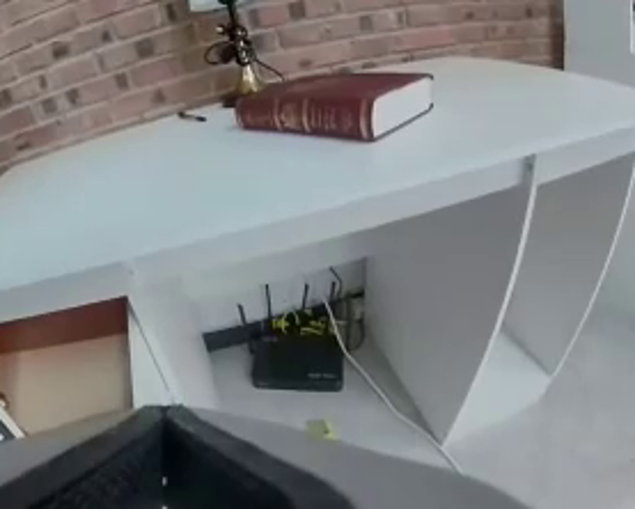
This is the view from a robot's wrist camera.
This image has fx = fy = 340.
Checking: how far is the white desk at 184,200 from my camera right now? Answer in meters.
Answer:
about 0.308 meters
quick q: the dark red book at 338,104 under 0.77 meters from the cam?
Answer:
yes
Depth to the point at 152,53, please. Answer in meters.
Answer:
about 0.635 meters
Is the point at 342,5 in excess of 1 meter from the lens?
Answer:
no
